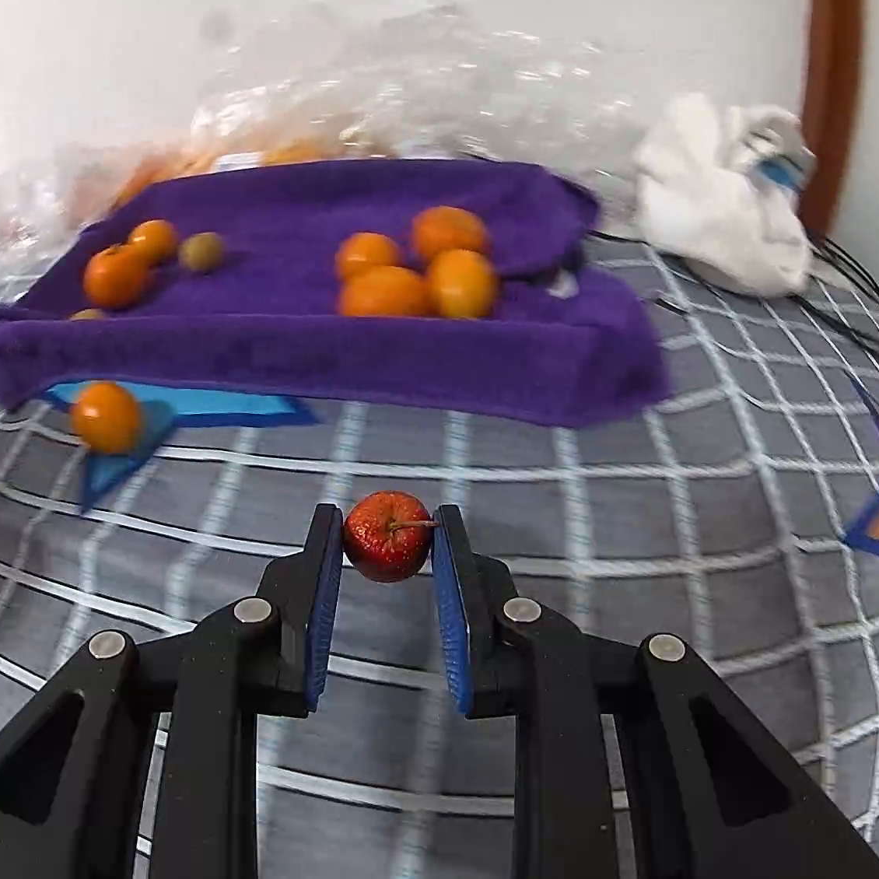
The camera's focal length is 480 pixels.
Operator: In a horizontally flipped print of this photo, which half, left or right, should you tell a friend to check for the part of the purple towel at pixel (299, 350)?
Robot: right
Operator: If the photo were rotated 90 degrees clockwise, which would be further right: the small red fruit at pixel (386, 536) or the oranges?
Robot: the oranges
